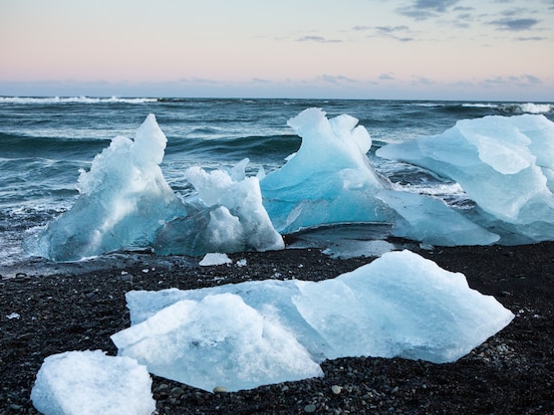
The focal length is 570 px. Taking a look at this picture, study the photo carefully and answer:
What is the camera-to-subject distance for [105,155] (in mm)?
5066

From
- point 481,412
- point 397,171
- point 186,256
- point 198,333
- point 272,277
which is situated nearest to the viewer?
point 481,412

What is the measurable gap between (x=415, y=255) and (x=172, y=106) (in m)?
29.0

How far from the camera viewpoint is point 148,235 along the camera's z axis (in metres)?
5.14

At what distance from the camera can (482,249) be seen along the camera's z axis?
4.82 metres

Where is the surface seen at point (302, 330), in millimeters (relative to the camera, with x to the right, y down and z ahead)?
(123, 600, 2743)

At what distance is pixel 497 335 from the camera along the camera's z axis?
2.84 metres

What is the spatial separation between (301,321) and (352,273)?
1.65 feet

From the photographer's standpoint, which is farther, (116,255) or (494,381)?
(116,255)

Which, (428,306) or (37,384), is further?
(428,306)

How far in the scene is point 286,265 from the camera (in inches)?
170

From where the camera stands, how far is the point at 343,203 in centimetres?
595

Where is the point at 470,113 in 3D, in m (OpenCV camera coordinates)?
(8.80, -4.25, 25.55)

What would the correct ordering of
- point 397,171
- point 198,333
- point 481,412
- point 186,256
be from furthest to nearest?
point 397,171, point 186,256, point 198,333, point 481,412

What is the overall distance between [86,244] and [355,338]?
2.88 meters

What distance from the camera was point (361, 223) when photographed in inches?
234

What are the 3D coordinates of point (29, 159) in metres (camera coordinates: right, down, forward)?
(-4.56, -0.88, 10.46)

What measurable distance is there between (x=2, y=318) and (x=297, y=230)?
3128 mm

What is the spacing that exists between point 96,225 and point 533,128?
4248 millimetres

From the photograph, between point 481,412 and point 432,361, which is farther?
point 432,361

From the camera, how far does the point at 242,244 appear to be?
4883mm

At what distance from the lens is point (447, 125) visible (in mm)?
18635

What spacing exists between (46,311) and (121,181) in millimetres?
1994
